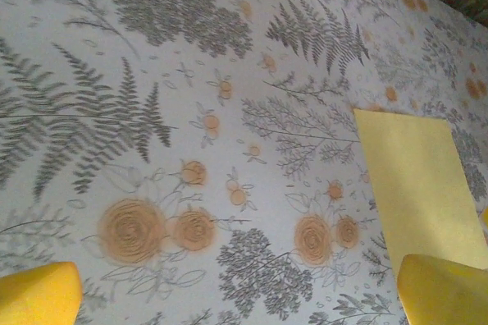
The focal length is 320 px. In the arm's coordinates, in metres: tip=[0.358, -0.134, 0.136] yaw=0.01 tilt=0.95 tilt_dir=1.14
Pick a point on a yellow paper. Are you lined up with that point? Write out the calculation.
Yellow paper: at (423, 198)
Spot straight below the gripper: (137, 279)
Gap right in the picture ≈ 0.312 m
Gap up in the picture ≈ 0.083 m
Picture right, in the arm's axes = (cos(yaw), sin(yaw)) = (cos(0.01), sin(0.01)) = (1.000, 0.010)
Picture up, in the arm's axes = (-sin(yaw), cos(yaw)) = (-0.010, 1.000)
Move = gap right * picture right + gap up * picture up = 0.312 * (1.000, 0.010) + 0.083 * (-0.010, 1.000) = (0.311, 0.086) m
Goal = tip + move = (0.358, -0.134) + (0.311, 0.086) = (0.669, -0.048) m
Distance to move = sqrt(0.311^2 + 0.086^2) = 0.323 m
Lined up (within 0.02 m)? 0.323 >= 0.02, so no
